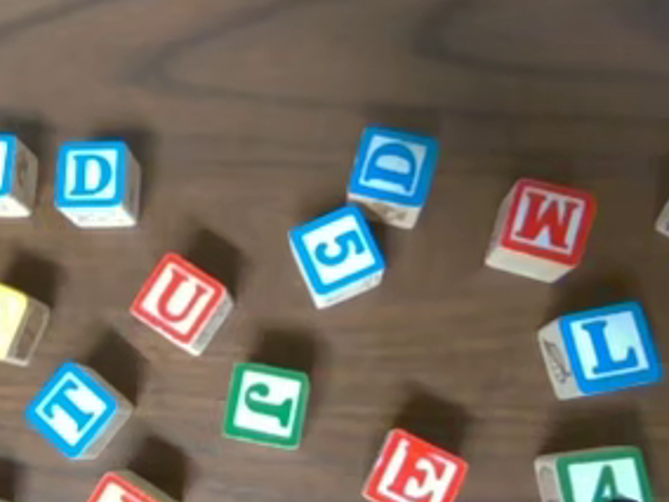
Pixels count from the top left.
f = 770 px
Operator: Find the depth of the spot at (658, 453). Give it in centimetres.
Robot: 32.8 centimetres
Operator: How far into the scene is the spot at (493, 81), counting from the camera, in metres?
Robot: 0.368 metres
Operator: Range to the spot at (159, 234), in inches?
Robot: 13.7 inches
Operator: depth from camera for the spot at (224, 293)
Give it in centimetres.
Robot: 31.2 centimetres
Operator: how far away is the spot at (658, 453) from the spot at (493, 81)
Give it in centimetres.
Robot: 17.1 centimetres
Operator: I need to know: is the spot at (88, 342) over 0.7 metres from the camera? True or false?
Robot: false
